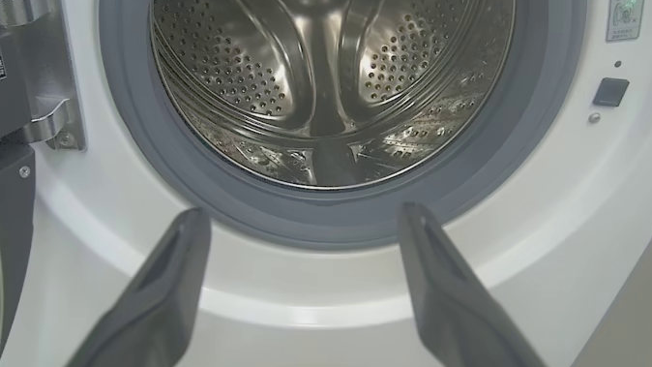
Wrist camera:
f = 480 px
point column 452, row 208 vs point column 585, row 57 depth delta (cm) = 6
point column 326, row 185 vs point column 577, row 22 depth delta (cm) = 12
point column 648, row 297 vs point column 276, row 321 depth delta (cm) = 40
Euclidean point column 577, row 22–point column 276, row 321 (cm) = 34
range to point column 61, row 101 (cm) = 30
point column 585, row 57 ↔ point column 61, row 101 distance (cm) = 36
